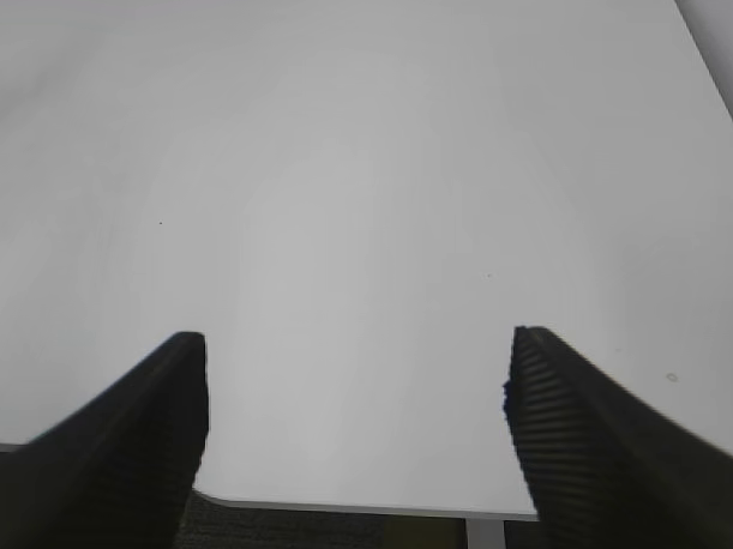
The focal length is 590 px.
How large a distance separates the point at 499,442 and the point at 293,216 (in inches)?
8.40

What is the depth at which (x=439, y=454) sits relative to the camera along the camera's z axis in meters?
0.34

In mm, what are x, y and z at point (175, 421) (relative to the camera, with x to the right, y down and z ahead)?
(-33, 25, 102)

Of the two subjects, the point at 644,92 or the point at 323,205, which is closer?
the point at 323,205

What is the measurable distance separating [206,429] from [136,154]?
0.40 meters

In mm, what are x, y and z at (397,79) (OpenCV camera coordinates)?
(28, -177, 529)

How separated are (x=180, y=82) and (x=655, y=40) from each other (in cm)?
45.4

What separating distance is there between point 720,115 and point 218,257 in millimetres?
442

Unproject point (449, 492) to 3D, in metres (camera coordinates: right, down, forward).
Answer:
(0.046, 0.120, 0.332)

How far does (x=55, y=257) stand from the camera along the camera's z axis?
1.351 feet

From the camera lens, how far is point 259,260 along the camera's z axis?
415 mm

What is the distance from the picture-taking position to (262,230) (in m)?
0.43

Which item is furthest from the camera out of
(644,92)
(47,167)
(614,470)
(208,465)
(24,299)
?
(644,92)

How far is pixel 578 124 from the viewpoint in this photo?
500 mm

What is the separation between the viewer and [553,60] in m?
0.55

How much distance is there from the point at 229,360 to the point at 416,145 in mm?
232

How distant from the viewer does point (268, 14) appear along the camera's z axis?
0.58 m

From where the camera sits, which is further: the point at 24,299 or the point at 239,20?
the point at 239,20

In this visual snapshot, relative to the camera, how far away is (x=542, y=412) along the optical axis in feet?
0.34

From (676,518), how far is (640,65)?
1.896 feet

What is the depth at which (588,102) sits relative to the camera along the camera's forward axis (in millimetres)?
517

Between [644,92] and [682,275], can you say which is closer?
[682,275]

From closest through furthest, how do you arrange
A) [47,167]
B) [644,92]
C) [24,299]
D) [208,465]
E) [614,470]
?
[614,470] → [208,465] → [24,299] → [47,167] → [644,92]
